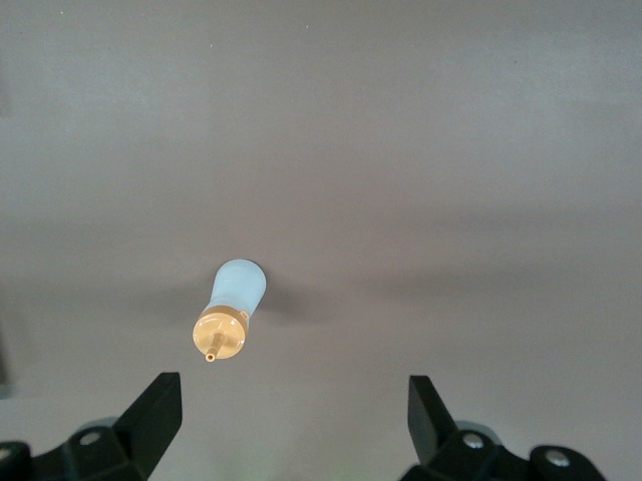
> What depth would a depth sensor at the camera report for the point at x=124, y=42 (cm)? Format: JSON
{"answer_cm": 46.2}
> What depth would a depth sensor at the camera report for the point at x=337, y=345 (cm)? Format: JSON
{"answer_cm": 57.6}
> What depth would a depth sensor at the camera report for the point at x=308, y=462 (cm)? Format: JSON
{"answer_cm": 63.1}
